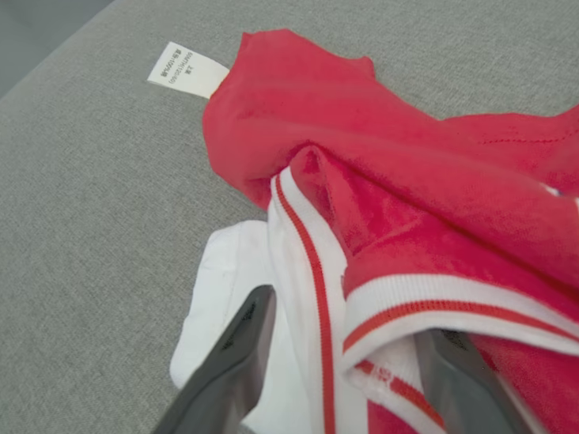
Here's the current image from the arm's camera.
What's the spatial distance between pixel 279,156 and pixel 81,39, in centimetres?
32.4 cm

From the camera's point of view, is pixel 39,107 or pixel 398,10 farther away?
Pixel 39,107

From the camera, how far is pixel 279,156, in centimetres?
14.9 cm

need distance pixel 39,107 to pixel 238,92
Report lengths in centimetres.
21.7 cm

Need to know the nearer one: pixel 81,39 or pixel 238,92.
Pixel 238,92

What's the range from the camera to pixel 317,238, in centimetres?
12.6 cm

Pixel 317,238 to pixel 398,10, how far, in centimetres?
19.9 cm

Give me the range from the camera to pixel 1,360. Report lengths in centimetres.
19.6 cm

